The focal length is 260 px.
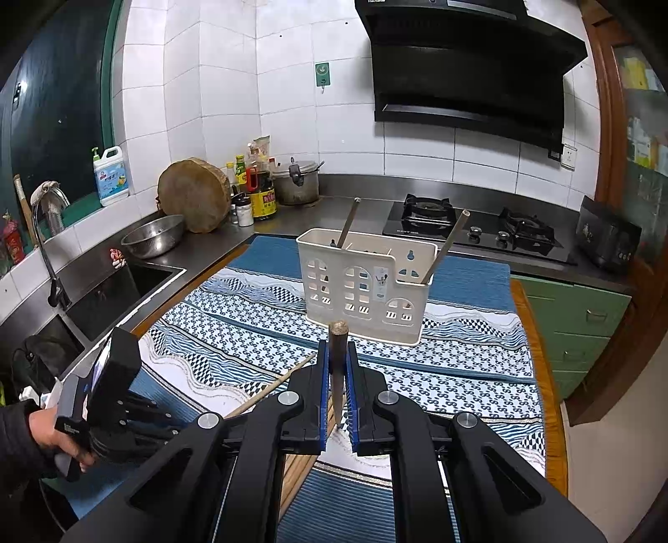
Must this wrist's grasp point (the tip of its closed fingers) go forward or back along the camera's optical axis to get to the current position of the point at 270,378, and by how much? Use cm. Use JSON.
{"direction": "forward", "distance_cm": 20.6}

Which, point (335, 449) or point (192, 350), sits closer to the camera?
point (335, 449)

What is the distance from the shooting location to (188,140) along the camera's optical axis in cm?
85.6

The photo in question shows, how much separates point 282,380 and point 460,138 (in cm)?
117.4

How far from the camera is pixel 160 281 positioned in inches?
24.20

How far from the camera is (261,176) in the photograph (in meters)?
0.918

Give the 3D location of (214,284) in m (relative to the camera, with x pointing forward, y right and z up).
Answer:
(0.551, -0.273, 0.001)

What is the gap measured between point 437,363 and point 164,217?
109.3 cm

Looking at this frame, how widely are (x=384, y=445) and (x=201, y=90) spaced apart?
3.924ft

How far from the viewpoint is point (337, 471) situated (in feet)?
0.731

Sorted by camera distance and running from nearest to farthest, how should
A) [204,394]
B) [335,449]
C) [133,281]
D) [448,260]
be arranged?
[335,449] → [204,394] → [448,260] → [133,281]

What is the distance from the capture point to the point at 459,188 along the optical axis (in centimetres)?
102.3

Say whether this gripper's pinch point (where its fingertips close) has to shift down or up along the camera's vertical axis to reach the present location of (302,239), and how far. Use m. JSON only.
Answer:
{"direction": "up", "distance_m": 0.104}

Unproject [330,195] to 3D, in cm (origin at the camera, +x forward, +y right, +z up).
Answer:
(125.2, -1.0, 45.2)

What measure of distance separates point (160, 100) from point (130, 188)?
0.446 metres

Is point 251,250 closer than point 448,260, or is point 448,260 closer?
point 448,260

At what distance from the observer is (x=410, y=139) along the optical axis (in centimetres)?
100.4

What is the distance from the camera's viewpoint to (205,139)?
84.3 cm

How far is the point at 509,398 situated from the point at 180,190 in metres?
1.149

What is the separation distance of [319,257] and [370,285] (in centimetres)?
8.1

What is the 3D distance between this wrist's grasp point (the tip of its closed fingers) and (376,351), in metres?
0.253

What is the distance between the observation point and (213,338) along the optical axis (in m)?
0.399

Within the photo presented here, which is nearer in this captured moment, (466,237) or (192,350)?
(192,350)

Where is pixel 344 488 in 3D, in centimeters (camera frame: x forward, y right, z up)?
(20.6, 1.2, -21.2)

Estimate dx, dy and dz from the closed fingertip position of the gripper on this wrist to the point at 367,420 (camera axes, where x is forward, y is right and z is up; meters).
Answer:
(-0.056, 0.010, -0.007)

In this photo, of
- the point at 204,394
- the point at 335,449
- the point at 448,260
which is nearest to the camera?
the point at 335,449

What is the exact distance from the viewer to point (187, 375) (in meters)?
0.337
